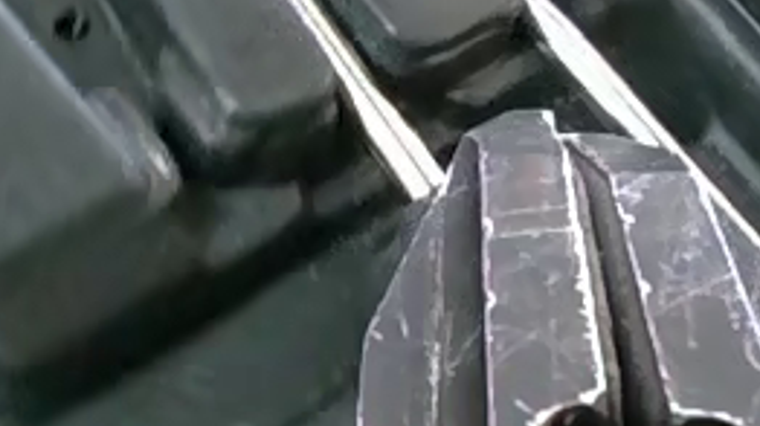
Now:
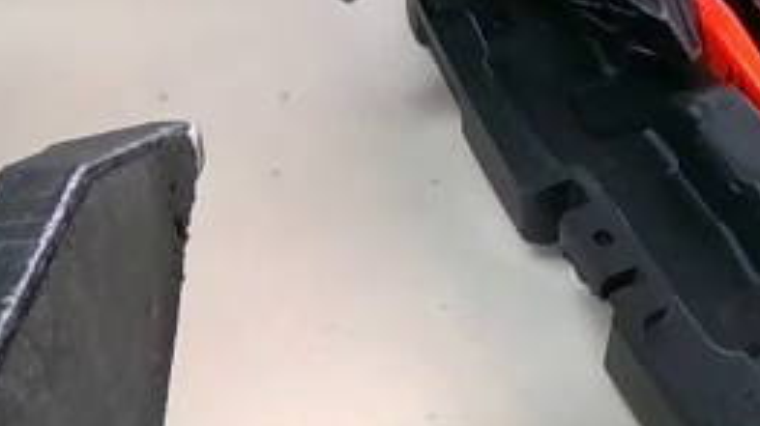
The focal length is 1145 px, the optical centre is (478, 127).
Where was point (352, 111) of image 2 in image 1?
out of view
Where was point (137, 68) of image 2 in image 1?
out of view
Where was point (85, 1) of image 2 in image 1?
out of view
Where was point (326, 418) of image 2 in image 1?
out of view
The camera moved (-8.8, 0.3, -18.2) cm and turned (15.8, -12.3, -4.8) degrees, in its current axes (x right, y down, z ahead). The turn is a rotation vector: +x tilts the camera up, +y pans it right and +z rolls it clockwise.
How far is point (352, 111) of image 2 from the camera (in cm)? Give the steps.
Same point in image 1: out of view, so can't triangulate
Depth ≈ 29.2 cm
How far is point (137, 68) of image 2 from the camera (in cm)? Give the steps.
Same point in image 1: out of view, so can't triangulate
Depth ≈ 29.5 cm
